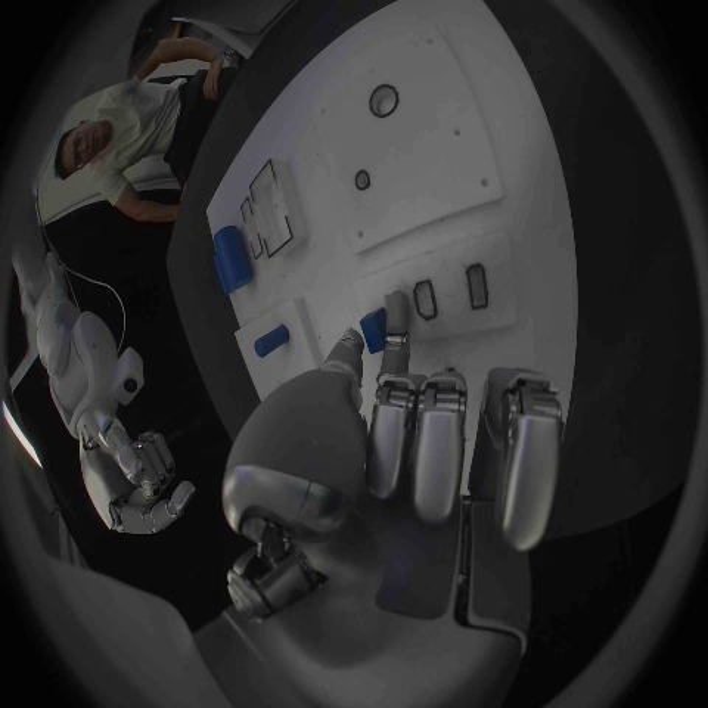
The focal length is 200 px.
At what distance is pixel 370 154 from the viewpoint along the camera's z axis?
0.114 metres

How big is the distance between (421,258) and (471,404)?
0.340 ft

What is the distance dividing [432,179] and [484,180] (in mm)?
32

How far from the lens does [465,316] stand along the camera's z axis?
0.126 metres

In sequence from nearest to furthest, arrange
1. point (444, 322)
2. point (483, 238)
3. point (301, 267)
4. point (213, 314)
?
point (483, 238)
point (444, 322)
point (301, 267)
point (213, 314)

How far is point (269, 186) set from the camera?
148mm

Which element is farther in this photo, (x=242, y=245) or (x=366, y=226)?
(x=242, y=245)

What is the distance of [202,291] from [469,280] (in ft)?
1.411

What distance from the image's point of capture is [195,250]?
0.953 feet

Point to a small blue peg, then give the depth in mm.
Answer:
[376, 332], 135 mm

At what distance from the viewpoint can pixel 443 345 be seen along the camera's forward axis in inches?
5.86

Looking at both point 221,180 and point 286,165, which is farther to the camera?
point 221,180

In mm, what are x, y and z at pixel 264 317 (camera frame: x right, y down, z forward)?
(-107, -35, 218)

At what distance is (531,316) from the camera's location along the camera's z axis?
10.7 cm

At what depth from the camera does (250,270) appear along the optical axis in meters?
0.217

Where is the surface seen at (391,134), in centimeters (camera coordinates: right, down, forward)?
(2.3, -11.7, 10.3)

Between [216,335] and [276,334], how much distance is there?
0.251 m

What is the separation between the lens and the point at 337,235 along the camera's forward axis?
0.157 metres
